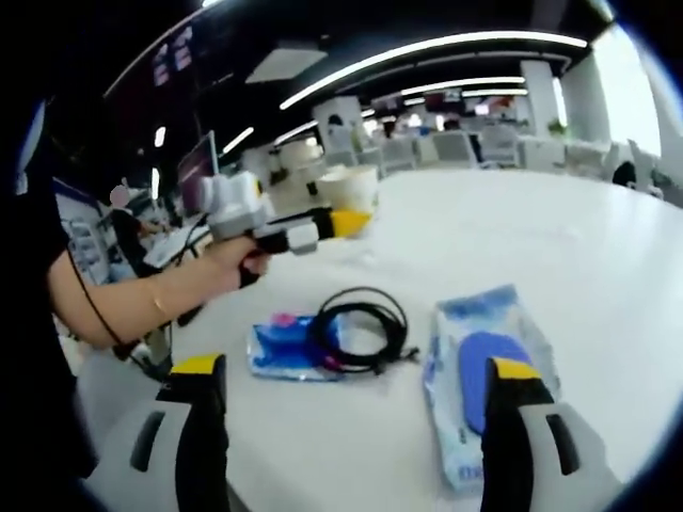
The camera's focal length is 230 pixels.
### How far into the scene is point [383, 70], counting from the camera (metres)?
3.706 meters

### Camera-to-point [220, 336] range (metres)?
0.328 meters

### i need the depth for point [411, 243]
Measure in metres.
0.431 meters

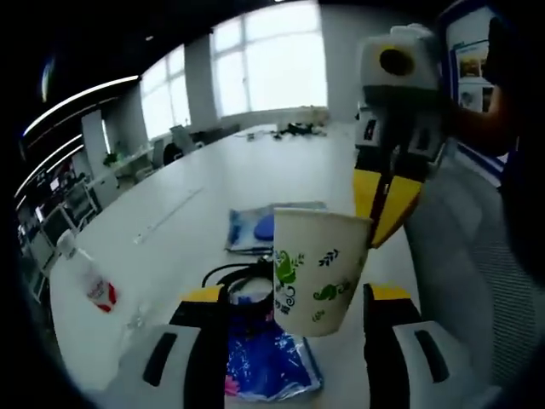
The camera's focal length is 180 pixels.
### How far into the scene is point [276, 262], counting from the camera (metres)?
0.112 meters

### Camera-to-point [266, 222] range (metres)?
0.341 meters

### i need the depth for point [255, 89]
Measure in metres.
2.143 meters

